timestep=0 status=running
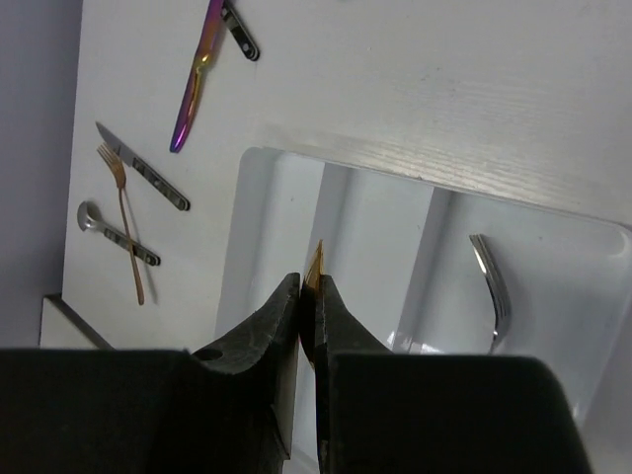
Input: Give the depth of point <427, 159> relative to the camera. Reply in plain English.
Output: The camera is separated from point <427, 159> by 257 millimeters.
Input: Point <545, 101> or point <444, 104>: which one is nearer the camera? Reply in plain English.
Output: Depth-wise, of point <545, 101> and point <444, 104>, the nearer is point <545, 101>.
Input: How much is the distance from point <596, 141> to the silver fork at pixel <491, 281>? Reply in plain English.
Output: From point <596, 141> to the silver fork at pixel <491, 281> it is 94 millimeters.
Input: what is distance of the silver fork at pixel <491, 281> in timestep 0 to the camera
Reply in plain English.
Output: The estimated depth of the silver fork at pixel <491, 281> in timestep 0 from the camera is 233 millimeters.
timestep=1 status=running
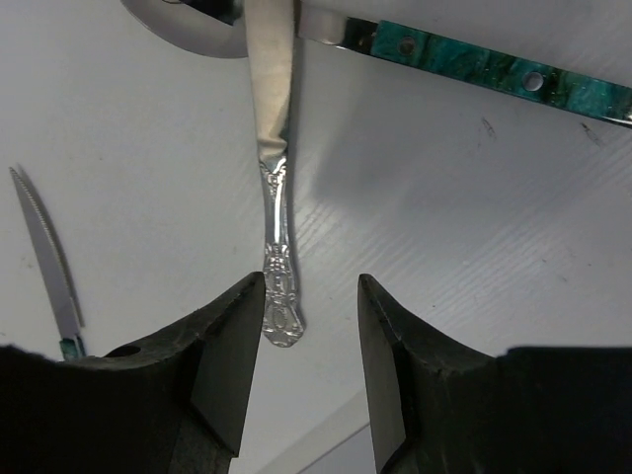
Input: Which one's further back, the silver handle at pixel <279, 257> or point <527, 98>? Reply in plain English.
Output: Of the silver handle at pixel <279, 257> and point <527, 98>, the one sitting further away is the silver handle at pixel <279, 257>.
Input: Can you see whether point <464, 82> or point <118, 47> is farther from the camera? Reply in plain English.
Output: From the camera's viewpoint, the farther of point <464, 82> and point <118, 47> is point <118, 47>.
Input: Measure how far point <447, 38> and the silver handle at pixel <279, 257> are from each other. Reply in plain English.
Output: Taking depth into account, point <447, 38> and the silver handle at pixel <279, 257> are 123 millimeters apart.
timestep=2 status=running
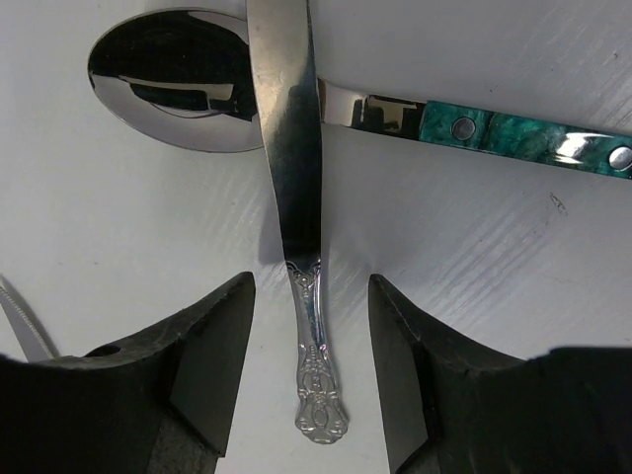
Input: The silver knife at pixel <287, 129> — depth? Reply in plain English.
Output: Along the camera's viewing axis, the silver knife at pixel <287, 129> is 121 millimeters out.
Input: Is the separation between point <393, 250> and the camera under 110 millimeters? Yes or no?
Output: no
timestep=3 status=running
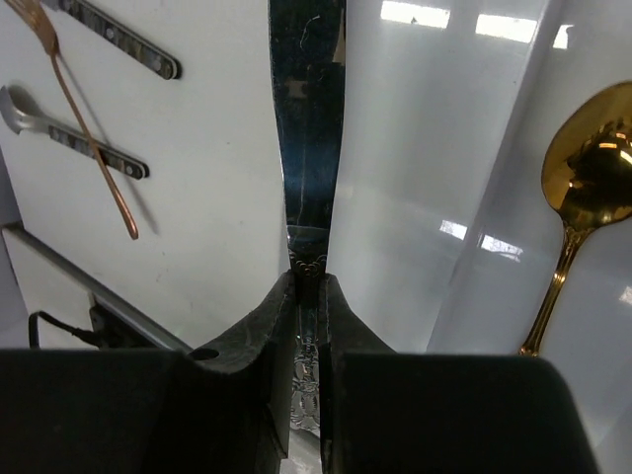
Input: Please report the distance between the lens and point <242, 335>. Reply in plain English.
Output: In camera coordinates, point <242, 335> has a depth of 87 millimeters.
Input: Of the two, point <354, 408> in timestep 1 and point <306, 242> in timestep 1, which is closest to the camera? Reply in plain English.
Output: In the comparison between point <354, 408> in timestep 1 and point <306, 242> in timestep 1, the closer to the camera is point <306, 242> in timestep 1.
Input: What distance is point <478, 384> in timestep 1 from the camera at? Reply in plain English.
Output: Point <478, 384> in timestep 1 lies at roughly 41 millimeters from the camera.
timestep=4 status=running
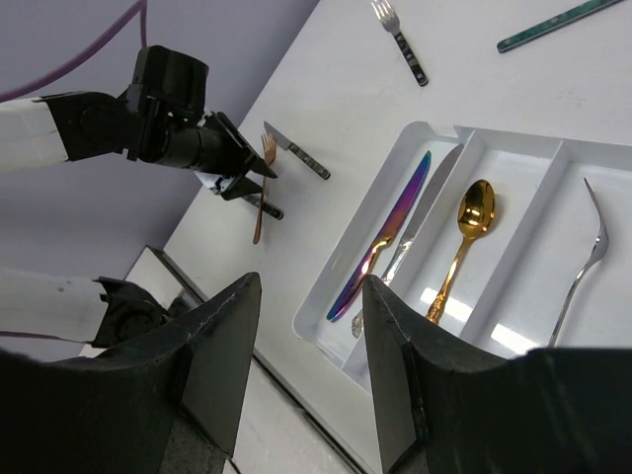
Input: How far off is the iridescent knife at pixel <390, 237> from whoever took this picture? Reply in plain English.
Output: The camera is separated from the iridescent knife at pixel <390, 237> by 415 millimeters.
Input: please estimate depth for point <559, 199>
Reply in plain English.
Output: Point <559, 199> has a depth from the camera of 327 millimeters.
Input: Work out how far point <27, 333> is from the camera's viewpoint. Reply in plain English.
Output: Relative to the camera, point <27, 333> sits at a depth of 390 millimeters.
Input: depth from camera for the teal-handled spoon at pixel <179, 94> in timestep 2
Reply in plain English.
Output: The z-distance from the camera to the teal-handled spoon at pixel <179, 94> in timestep 2 is 112 millimeters.
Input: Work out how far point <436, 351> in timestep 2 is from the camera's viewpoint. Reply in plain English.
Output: The range from the camera to point <436, 351> in timestep 2 is 76 millimeters.
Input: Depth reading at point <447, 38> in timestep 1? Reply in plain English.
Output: The depth of point <447, 38> in timestep 1 is 135 millimeters.
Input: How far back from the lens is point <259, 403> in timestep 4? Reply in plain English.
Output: Along the camera's viewing axis, point <259, 403> in timestep 4 is 432 millimeters out.
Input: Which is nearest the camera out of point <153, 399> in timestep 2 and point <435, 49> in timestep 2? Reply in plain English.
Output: Between point <153, 399> in timestep 2 and point <435, 49> in timestep 2, the lens is nearest to point <153, 399> in timestep 2.
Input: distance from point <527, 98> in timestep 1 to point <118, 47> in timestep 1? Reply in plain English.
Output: The direct distance between point <527, 98> in timestep 1 and point <118, 47> in timestep 1 works out to 174 millimeters.
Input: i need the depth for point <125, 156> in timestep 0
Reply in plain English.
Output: Seen from the camera, point <125, 156> in timestep 0 lies at a depth of 479 millimeters.
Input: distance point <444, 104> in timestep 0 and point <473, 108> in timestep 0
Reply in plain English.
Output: Point <473, 108> in timestep 0 lies at a distance from point <444, 104> in timestep 0 of about 19 millimeters.
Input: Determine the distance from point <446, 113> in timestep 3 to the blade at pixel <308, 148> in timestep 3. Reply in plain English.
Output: Taking depth into account, point <446, 113> in timestep 3 and the blade at pixel <308, 148> in timestep 3 are 75 millimeters apart.
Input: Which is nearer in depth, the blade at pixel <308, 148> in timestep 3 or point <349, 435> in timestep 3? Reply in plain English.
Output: Between the blade at pixel <308, 148> in timestep 3 and point <349, 435> in timestep 3, the lens is nearest to point <349, 435> in timestep 3.
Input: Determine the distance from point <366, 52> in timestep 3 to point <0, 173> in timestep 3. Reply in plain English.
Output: Measured in 3D, the distance from point <366, 52> in timestep 3 to point <0, 173> in timestep 3 is 504 millimeters.
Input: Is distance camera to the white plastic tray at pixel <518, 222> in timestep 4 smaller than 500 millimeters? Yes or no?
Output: yes
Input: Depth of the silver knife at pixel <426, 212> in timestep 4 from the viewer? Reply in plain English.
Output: The z-distance from the camera to the silver knife at pixel <426, 212> in timestep 4 is 402 millimeters.
